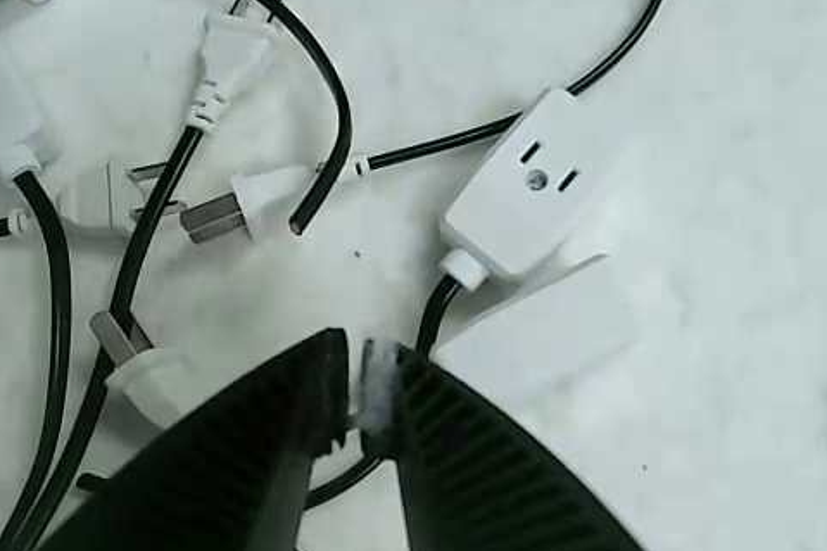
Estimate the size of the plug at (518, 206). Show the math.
Real size ≈ 5.9 cm
Edges: (463, 283), (591, 107)
Size in pixels = √((591 − 463)² + (283 − 107)²) = 218 px
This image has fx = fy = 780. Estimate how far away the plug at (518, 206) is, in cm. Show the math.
Distance from the camera = focal length × real size / size in pixels = 780 × 5.9 / 218 = 21.1 cm
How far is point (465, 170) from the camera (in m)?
0.23
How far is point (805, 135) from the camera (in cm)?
22.1
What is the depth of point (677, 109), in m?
0.23
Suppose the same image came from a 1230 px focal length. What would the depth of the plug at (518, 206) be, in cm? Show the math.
Distance from the camera = focal length × real size / size in pixels = 1230 × 5.9 / 218 = 33.3 cm
